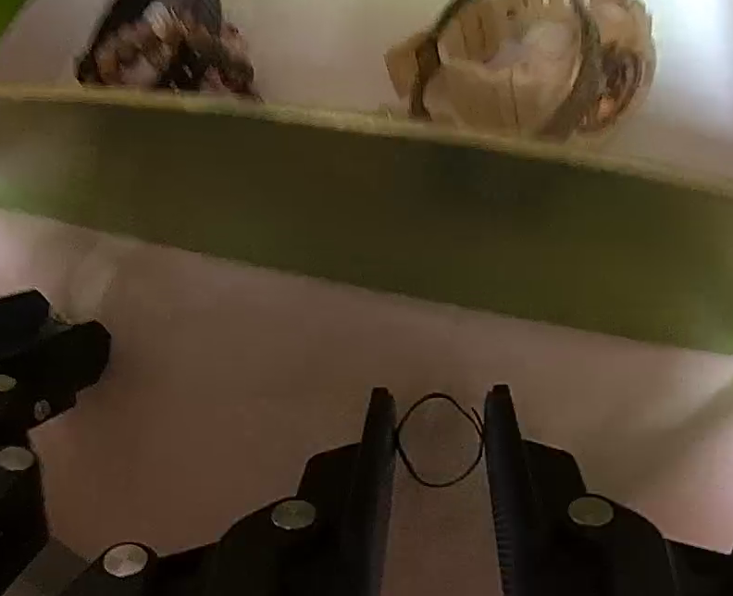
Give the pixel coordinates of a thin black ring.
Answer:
(441,438)

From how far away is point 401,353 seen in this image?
5.75 inches

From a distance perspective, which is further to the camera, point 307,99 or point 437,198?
point 307,99

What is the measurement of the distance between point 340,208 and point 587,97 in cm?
6.6

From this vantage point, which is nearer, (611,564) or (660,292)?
(611,564)

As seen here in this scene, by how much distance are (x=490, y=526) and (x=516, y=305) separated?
55 millimetres

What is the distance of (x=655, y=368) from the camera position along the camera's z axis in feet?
0.438

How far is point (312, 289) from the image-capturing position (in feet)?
0.512

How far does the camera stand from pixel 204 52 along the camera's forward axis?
0.551 ft

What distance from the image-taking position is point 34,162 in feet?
0.443

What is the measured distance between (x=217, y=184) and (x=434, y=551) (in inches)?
3.82

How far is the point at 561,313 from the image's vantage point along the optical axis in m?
0.133

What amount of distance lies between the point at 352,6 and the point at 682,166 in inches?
5.19

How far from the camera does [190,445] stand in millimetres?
145

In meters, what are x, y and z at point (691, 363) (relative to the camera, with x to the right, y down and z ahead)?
(0.085, 0.018, 0.132)

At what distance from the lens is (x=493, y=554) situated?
12.5cm

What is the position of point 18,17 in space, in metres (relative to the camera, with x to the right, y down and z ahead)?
(-0.141, -0.105, 0.173)

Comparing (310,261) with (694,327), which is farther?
(310,261)
